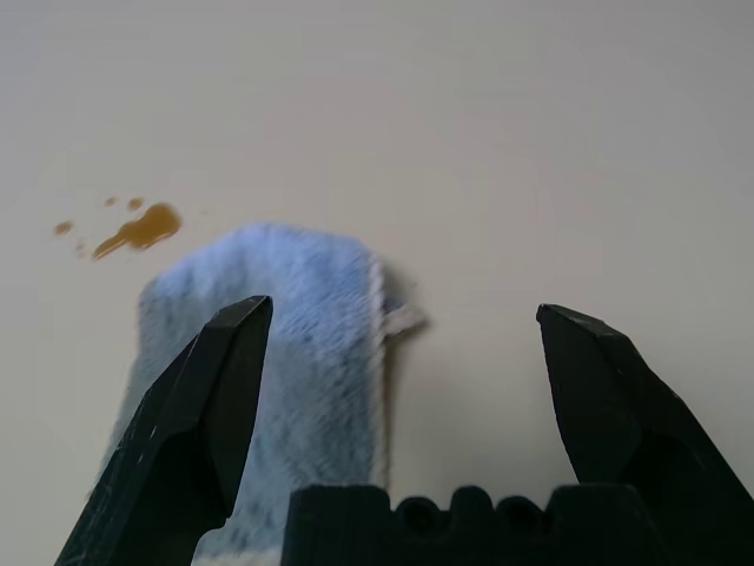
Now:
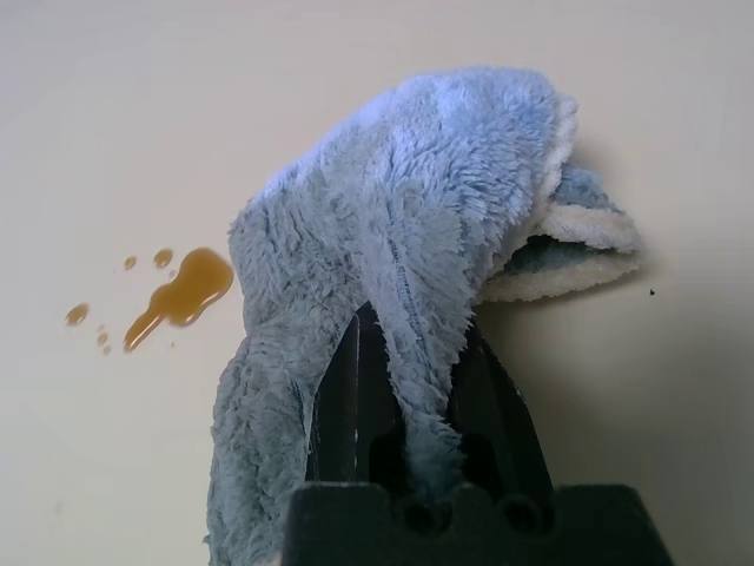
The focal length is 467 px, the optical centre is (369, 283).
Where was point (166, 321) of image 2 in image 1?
[128, 245]
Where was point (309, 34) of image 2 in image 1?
[277, 72]
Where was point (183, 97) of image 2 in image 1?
[175, 92]
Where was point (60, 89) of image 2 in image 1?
[79, 56]
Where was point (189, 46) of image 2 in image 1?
[189, 54]
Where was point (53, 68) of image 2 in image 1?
[76, 38]
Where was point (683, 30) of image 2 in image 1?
[500, 140]
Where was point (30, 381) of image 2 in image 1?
[19, 265]
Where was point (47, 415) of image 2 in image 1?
[29, 289]
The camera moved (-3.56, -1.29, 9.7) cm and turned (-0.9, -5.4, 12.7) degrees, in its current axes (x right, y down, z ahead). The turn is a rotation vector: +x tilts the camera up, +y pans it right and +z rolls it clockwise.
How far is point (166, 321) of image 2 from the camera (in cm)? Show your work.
Match in image 1: (128, 245)
Lens distortion: small
With the camera's turn undone = (128, 245) rotated by (0.9, 5.4, -12.7) degrees = (178, 286)
Parallax in y = 286 - 321 = -35 px
Pixels from centre = 286 - 283 = 3 px
Depth = (focal length * move down - pixels from centre * move ahead) / parallax = (467 * (-1.29) - 3 * 9.7) / (-35) = (-602.43 - 29.1) / (-35) = -631.53 / (-35) = 18.0 cm
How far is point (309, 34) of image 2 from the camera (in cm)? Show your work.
Match in image 1: (277, 72)
Lens distortion: small
With the camera's turn undone = (277, 72) rotated by (0.9, 5.4, -12.7) degrees = (277, 88)
Parallax in y = 88 - 34 = 54 px
Pixels from centre = 88 - 283 = -195 px
Depth = (focal length * move down - pixels from centre * move ahead) / parallax = (467 * (-1.29) - (-195) * 9.7) / 54 = (-602.43 - (-1891.5)) / 54 = 1289.07 / 54 = 23.9 cm
